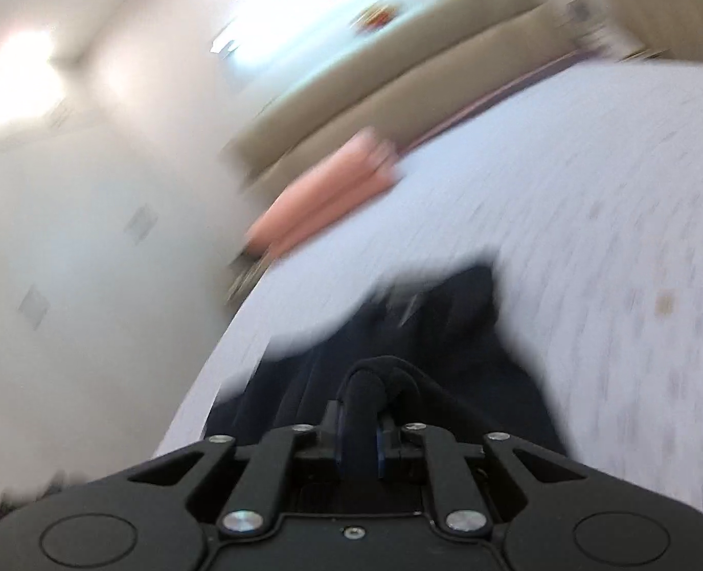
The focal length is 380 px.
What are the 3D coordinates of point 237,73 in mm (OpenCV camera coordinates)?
(-664, -1253, 1915)

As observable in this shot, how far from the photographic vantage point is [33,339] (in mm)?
1095

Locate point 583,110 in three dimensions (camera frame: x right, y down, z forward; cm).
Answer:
(56.8, -44.9, 74.6)

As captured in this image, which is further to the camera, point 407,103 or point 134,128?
point 134,128

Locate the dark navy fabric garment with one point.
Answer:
[404, 350]

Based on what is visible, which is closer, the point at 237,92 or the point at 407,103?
the point at 407,103

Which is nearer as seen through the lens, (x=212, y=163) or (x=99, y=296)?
(x=99, y=296)

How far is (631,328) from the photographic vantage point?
0.790 feet

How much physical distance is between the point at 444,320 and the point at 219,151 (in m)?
2.172

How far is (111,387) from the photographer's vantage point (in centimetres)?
131.7

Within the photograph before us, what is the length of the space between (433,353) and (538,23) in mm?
1898

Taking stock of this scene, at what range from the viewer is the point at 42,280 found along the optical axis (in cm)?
123.3

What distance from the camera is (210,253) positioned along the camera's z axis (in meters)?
2.284

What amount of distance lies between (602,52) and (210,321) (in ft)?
8.305

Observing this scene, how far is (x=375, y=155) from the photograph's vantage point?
1.295 m

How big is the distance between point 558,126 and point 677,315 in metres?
0.710

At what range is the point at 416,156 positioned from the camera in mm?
1450

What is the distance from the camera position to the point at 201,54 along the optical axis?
1.868m
